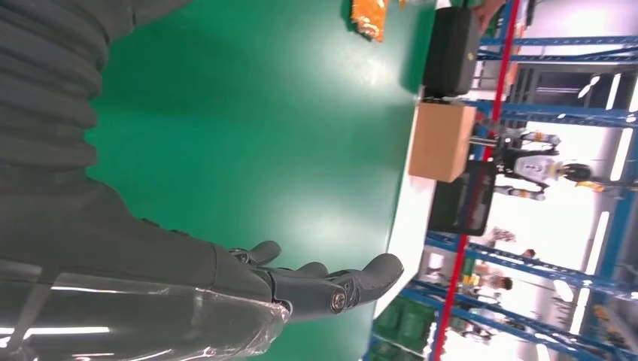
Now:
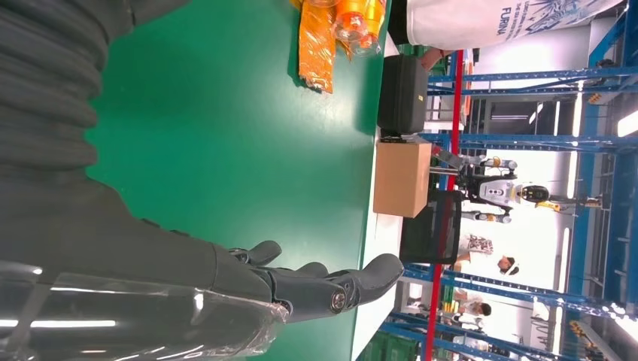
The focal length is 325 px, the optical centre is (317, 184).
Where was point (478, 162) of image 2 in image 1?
[517, 134]
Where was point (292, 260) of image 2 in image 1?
[329, 212]
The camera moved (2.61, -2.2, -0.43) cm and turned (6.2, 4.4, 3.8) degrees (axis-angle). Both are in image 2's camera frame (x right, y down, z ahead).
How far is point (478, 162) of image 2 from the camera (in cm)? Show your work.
Same point in image 1: (517, 134)
Lens distortion: small
Corrected for the turn = (517, 134) rotated by (-6.2, -4.4, -3.8) degrees = (480, 159)
Parallax in y = 159 - 162 = -3 px, too small to triangulate
Depth: about 320.2 cm
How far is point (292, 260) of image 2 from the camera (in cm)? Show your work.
Same point in image 1: (329, 212)
Lens distortion: small
Corrected for the turn = (329, 212) rotated by (-6.2, -4.4, -3.8) degrees = (307, 248)
Parallax in x = 307 - 292 = 15 px
Pixels from centre = 307 - 317 = -10 px
Depth = (focal length * move right - pixels from centre * move ahead) / parallax = (325 * 2.61 - (-10) * (-0.43)) / 15 = (848.25 - 4.3) / 15 = 843.95 / 15 = 56.3 cm
